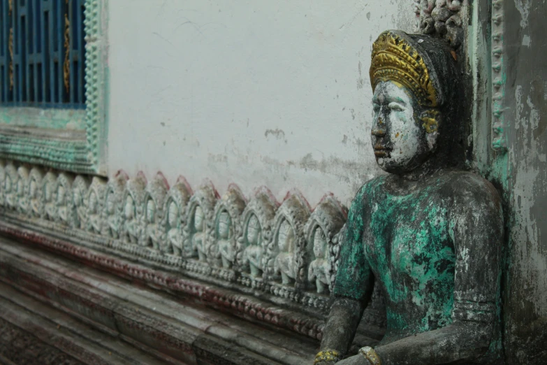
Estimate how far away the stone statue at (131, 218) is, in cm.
424.2
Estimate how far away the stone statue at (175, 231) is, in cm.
391.2
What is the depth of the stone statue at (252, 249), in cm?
334.8
